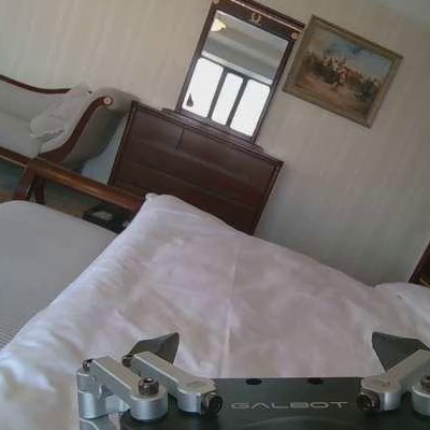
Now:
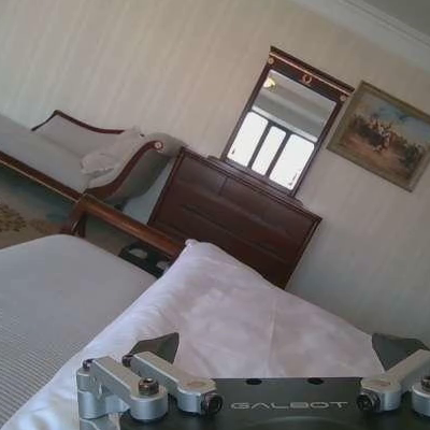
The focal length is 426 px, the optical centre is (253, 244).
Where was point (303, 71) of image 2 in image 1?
[251, 9]
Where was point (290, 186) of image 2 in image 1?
[250, 132]
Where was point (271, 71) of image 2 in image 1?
[218, 12]
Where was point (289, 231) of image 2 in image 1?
[253, 178]
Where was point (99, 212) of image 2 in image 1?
[53, 175]
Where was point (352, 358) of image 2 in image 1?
[315, 290]
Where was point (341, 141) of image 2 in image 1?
[296, 81]
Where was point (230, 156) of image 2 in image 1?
[185, 107]
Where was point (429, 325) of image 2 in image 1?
[396, 256]
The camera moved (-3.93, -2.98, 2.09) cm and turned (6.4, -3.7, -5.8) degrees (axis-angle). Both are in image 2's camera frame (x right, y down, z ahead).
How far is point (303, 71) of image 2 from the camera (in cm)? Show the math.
Match in image 1: (251, 9)
Lens distortion: small
With the camera's turn undone = (251, 9) rotated by (-6.4, 3.7, 5.8) degrees = (298, 69)
Disparity in x = 298 - 303 = -5 px, too small to triangulate
Depth ≈ 334.7 cm
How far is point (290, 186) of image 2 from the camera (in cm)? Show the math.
Match in image 1: (250, 132)
Lens distortion: small
With the camera's turn undone = (250, 132) rotated by (-6.4, 3.7, 5.8) degrees = (286, 183)
Disparity in x = 286 - 290 = -4 px, too small to triangulate
Depth ≈ 354.3 cm
